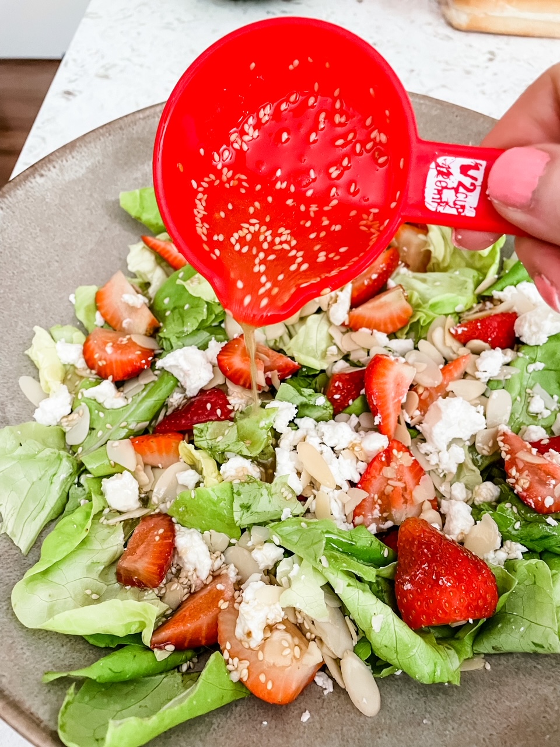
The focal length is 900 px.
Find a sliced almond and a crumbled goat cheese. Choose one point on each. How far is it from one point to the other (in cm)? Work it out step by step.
Sliced almond: at (360, 684), depth ≈ 28.2 cm
Crumbled goat cheese: at (448, 429), depth ≈ 32.7 cm
Offset in the image plane ≈ 8.5 cm
Depth offset = 32.7 − 28.2 = 4.5 cm
Straight-line distance = √(offset in the image plane² + depth offset²) = √(8.5² + 4.5²) = 9.6 cm
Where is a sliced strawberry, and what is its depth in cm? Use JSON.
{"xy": [440, 578], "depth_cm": 28.4}
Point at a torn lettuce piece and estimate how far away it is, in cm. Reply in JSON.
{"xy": [84, 580], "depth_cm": 30.5}
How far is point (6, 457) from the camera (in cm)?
31.9
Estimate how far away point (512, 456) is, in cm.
32.1
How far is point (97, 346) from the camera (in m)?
0.35
